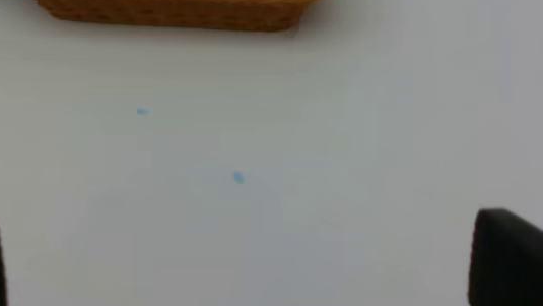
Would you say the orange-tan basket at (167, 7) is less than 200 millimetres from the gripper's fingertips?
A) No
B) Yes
A) No
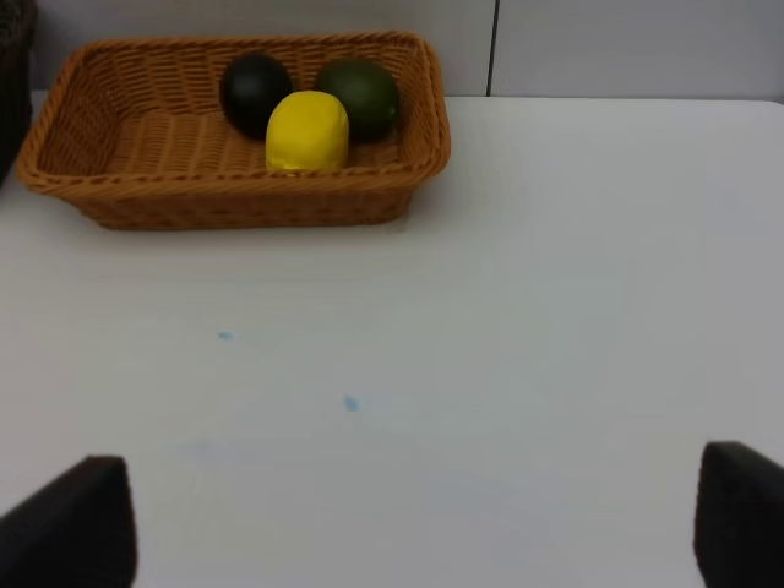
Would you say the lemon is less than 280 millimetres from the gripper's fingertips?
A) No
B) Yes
A) No
